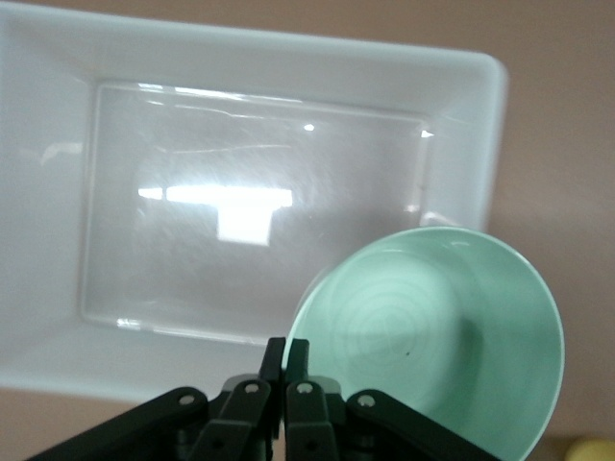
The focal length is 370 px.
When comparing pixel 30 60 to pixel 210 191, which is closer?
pixel 30 60

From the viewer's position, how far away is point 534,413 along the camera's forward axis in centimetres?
15.0

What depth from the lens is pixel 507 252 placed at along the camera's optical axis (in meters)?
0.145

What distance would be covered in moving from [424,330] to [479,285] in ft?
0.118

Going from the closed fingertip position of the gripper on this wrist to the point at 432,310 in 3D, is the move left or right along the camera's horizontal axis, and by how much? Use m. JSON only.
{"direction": "right", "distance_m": 0.071}

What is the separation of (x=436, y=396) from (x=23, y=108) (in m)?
0.318

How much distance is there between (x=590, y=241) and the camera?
325mm

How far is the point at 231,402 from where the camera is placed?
0.110 m

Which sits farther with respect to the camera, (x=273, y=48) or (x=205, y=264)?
(x=205, y=264)

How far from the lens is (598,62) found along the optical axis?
31.7 cm

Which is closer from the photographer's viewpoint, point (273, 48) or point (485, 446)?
point (485, 446)

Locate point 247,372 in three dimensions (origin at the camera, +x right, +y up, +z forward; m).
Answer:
(-0.051, -0.112, 0.301)

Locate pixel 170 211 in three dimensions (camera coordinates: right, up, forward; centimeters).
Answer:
(-12.4, 2.0, 32.9)

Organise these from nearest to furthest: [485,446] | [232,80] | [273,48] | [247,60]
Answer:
[485,446]
[273,48]
[247,60]
[232,80]

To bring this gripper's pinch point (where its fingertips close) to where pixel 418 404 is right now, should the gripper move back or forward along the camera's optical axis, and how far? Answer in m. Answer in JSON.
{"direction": "forward", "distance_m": 0.023}

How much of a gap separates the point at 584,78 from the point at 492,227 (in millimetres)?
149

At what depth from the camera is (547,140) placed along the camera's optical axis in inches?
12.65

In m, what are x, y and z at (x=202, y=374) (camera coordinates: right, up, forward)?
(-0.084, -0.108, 0.286)

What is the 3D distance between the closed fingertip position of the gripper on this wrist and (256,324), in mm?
175

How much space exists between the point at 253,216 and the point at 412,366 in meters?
0.192

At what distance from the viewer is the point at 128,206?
32.9 centimetres

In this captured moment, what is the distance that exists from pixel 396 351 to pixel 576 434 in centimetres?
27.4

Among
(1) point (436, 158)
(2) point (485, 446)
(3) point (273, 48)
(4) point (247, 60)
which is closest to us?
(2) point (485, 446)

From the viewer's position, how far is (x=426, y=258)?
0.179 metres

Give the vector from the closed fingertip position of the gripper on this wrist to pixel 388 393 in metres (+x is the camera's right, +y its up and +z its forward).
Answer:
(0.050, -0.019, 0.025)

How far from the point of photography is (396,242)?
170mm

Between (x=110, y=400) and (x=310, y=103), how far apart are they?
32.4 centimetres
